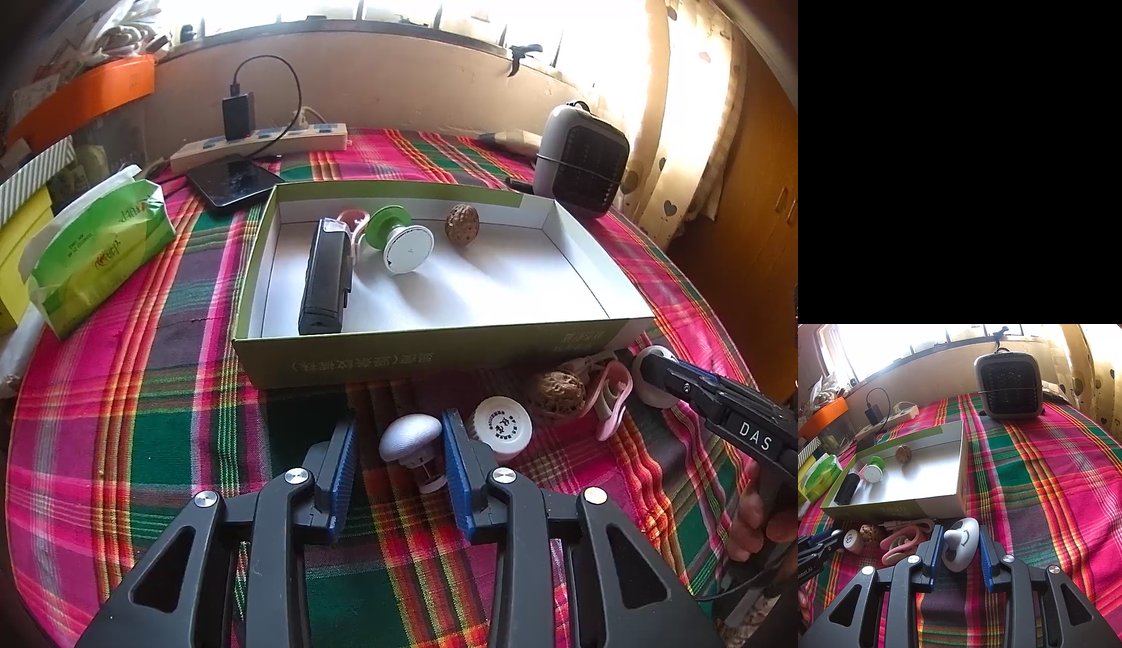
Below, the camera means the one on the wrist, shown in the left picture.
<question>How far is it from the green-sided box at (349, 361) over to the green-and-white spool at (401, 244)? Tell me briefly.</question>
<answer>Somewhere around 0.083m.</answer>
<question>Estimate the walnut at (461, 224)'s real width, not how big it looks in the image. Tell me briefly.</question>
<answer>0.025m wide.</answer>
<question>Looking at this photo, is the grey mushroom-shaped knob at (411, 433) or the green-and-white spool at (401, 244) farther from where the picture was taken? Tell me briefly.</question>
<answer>The green-and-white spool lies farther out.</answer>
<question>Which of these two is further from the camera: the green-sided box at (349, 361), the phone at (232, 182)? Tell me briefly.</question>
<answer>It's the phone.</answer>
